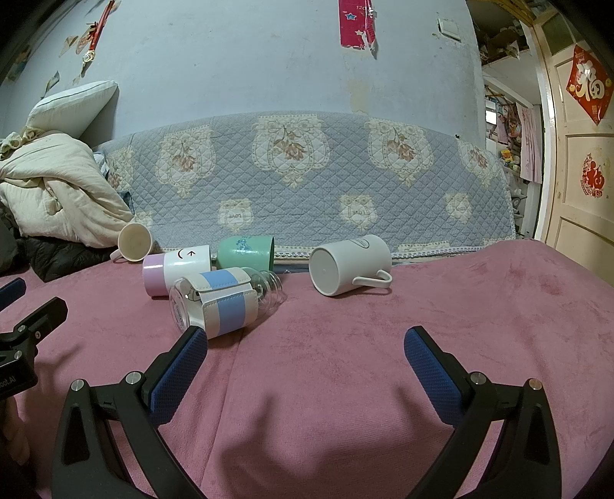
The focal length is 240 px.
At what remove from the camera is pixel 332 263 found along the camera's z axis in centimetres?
32.0

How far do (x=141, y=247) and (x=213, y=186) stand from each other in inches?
9.27

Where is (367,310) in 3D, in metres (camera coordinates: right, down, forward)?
(0.080, 0.068, 0.302)

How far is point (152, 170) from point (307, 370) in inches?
25.91

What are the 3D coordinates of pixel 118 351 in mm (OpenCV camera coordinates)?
(-211, 103, 187)

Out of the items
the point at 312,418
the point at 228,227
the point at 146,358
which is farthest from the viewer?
the point at 228,227

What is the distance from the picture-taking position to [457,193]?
20.91 inches

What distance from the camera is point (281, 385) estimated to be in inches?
7.31

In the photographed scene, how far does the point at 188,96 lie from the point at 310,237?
1.997 ft

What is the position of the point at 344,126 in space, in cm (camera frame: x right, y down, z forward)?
(9.7, -33.6, 52.8)

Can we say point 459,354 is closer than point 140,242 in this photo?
Yes

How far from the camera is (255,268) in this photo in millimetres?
354

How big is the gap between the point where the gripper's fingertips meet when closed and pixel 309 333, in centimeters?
13.8

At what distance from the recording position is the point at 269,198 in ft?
1.776

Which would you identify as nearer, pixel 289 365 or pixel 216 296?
pixel 289 365

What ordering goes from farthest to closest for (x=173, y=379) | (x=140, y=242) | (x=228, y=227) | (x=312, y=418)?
(x=228, y=227) > (x=140, y=242) > (x=312, y=418) > (x=173, y=379)

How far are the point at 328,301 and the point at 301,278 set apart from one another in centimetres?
9.4

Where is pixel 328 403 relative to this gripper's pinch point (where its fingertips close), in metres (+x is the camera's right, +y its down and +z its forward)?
(0.016, 0.079, 0.034)

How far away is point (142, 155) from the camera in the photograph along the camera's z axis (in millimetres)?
531

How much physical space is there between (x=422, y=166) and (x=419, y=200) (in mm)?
97

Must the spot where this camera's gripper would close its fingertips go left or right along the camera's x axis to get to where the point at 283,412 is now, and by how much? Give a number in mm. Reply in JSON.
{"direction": "left", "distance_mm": 19}

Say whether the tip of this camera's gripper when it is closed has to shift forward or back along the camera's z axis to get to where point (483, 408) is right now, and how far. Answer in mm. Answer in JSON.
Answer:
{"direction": "back", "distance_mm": 83}

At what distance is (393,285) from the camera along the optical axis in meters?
0.378

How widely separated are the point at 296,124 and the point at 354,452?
2.050 feet

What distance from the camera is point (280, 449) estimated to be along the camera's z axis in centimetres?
12.4

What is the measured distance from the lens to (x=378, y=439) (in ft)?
0.412

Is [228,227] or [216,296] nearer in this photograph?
[216,296]
